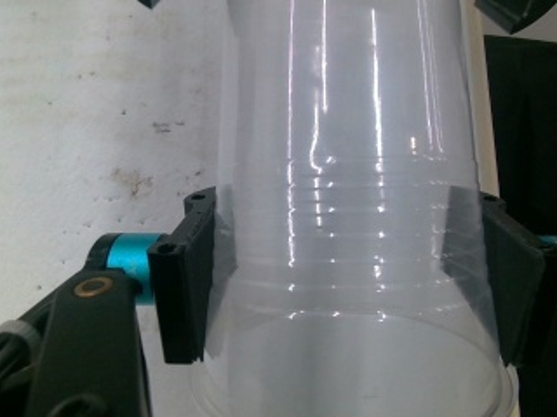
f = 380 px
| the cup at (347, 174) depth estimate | 7.5 cm |
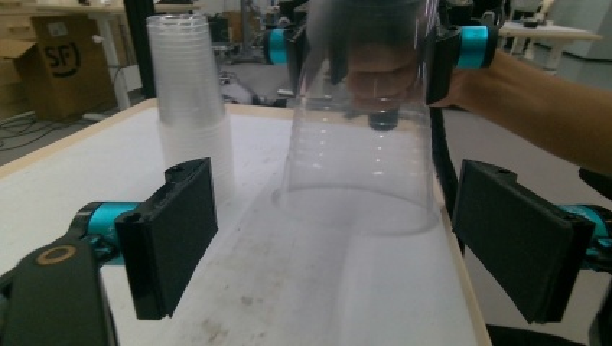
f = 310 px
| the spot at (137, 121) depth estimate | 55.4 cm |
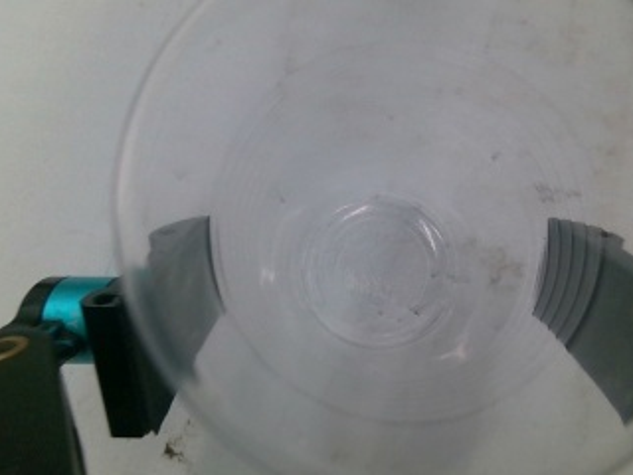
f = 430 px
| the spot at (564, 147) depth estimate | 14.2 cm |
